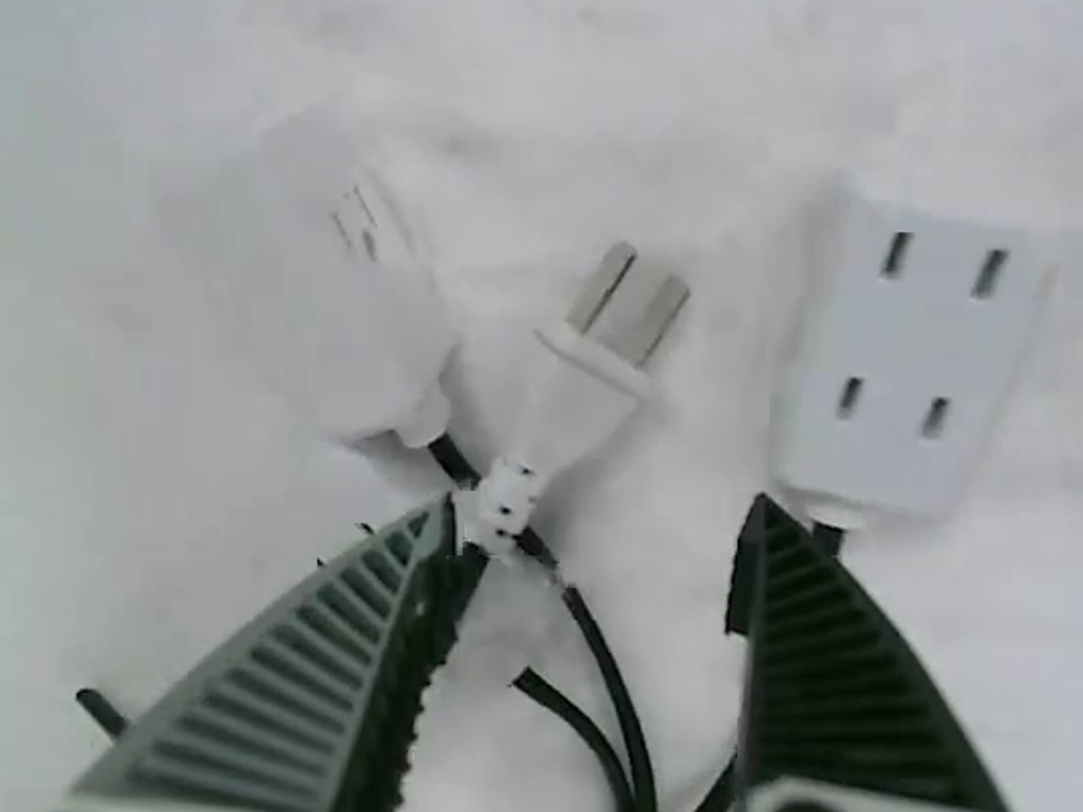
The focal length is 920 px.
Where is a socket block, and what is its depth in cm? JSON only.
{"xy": [906, 362], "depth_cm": 13.1}
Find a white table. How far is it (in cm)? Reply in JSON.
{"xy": [108, 79], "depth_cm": 15.3}
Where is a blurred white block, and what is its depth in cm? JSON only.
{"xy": [330, 289], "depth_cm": 15.6}
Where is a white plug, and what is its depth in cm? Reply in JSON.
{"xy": [593, 350], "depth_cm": 15.1}
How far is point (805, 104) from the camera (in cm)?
13.5
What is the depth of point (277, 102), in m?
0.148
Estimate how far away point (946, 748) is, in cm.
8.5
